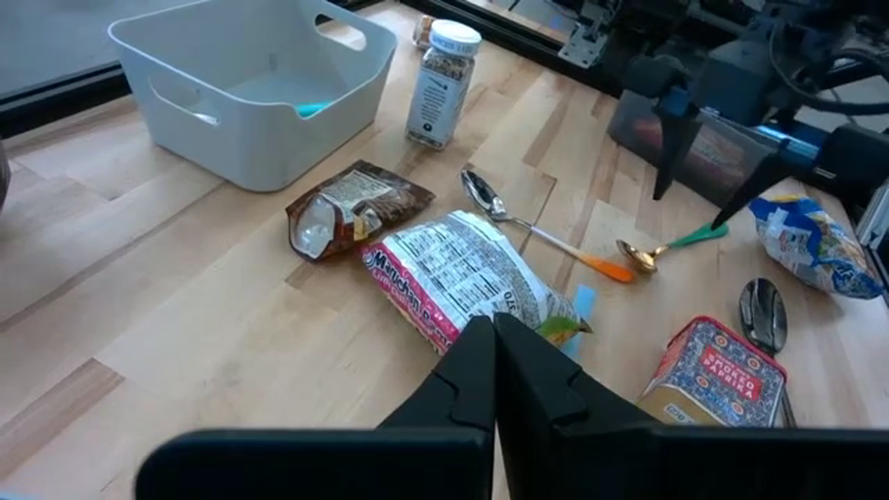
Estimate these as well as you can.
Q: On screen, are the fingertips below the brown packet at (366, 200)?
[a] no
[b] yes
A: [b] yes
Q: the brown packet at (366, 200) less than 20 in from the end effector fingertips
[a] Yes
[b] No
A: [a] Yes
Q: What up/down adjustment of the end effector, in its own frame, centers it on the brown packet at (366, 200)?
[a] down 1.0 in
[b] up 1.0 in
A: [a] down 1.0 in
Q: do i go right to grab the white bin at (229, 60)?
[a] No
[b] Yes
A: [a] No
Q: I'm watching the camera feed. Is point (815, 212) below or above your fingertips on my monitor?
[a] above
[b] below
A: [a] above
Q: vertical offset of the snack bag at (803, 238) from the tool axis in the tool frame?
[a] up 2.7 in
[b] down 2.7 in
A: [b] down 2.7 in
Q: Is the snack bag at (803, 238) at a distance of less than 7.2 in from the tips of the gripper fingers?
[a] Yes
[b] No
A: [b] No
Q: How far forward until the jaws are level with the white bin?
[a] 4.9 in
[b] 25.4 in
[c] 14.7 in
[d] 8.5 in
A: [c] 14.7 in
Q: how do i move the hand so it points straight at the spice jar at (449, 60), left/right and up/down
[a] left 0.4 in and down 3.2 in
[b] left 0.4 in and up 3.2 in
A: [b] left 0.4 in and up 3.2 in
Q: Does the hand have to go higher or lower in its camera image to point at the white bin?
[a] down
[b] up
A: [b] up
